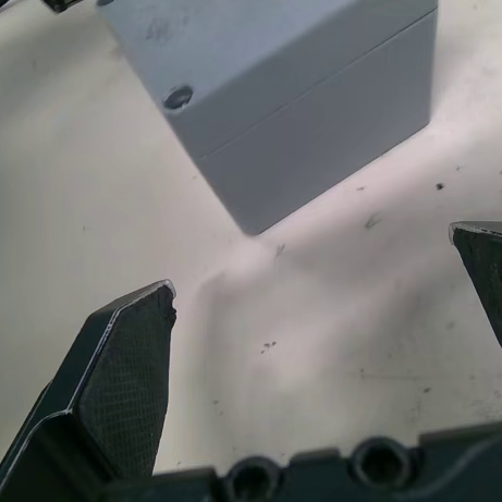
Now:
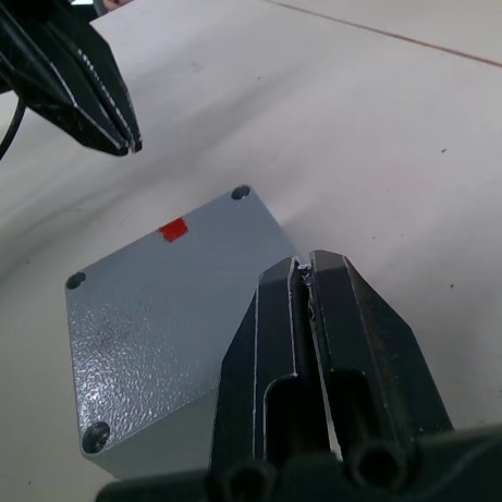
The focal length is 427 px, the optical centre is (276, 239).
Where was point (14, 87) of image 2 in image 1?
out of view
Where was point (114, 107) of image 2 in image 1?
out of view
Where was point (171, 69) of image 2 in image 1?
out of view
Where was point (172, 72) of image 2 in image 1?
out of view
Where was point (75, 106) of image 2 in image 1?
out of view
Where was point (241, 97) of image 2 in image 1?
out of view
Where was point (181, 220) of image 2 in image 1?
out of view
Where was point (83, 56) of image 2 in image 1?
out of view
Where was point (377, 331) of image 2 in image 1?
on the gripper
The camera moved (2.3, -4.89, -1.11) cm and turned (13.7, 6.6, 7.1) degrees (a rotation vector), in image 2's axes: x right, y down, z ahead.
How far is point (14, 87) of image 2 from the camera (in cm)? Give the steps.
Match in image 1: out of view, so can't triangulate
Estimated depth ≈ 13.7 cm
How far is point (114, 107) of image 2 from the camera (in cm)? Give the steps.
Match in image 1: out of view, so can't triangulate
Estimated depth ≈ 13.4 cm
